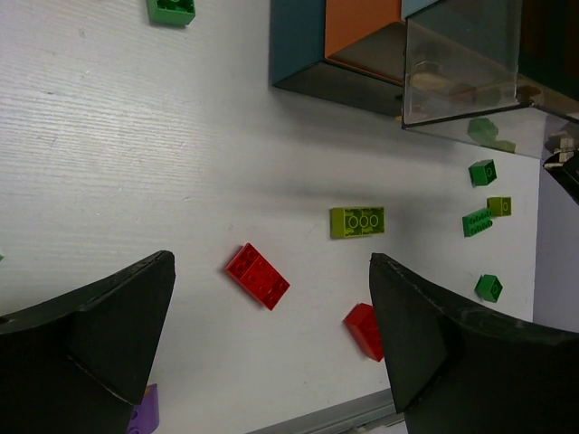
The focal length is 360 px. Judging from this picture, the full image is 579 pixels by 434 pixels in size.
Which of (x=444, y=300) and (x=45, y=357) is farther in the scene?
(x=444, y=300)

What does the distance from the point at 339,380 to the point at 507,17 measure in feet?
1.235

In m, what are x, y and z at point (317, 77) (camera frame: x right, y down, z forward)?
(0.032, -0.128, 0.316)

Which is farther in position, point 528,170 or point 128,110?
point 528,170

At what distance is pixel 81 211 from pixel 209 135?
12.2cm

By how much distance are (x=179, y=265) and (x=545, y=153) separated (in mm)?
321

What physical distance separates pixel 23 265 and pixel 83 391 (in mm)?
211

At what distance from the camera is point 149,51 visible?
11.30 inches

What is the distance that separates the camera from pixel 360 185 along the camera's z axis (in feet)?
1.377

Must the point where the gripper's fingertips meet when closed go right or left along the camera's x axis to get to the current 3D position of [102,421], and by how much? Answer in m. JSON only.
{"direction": "left", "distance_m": 0.042}

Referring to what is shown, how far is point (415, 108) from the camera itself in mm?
212

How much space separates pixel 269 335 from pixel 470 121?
26.4 centimetres

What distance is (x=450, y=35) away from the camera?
0.630 feet

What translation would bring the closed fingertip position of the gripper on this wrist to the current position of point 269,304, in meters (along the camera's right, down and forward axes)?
(-0.007, 0.062, 0.186)

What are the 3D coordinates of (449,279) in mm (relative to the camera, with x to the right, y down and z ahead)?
(248, 88, 525)

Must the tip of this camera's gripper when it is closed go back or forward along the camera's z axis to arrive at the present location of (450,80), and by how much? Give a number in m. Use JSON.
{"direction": "forward", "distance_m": 0.045}

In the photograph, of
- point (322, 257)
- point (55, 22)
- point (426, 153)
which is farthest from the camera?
point (426, 153)

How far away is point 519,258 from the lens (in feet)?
2.123

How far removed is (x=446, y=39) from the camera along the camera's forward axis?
0.194m

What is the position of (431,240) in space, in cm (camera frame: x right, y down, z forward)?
(20.9, 2.9, 49.8)

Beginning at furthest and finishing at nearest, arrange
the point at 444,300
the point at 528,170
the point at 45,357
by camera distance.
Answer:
the point at 528,170 > the point at 444,300 > the point at 45,357

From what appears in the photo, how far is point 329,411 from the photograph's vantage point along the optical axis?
1.332ft

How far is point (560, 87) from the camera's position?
33.9 cm

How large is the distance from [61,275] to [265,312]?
181 millimetres

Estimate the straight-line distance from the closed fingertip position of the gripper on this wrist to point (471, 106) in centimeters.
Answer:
13.4

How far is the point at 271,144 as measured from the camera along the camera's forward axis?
35.2 cm

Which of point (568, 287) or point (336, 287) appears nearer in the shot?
point (336, 287)
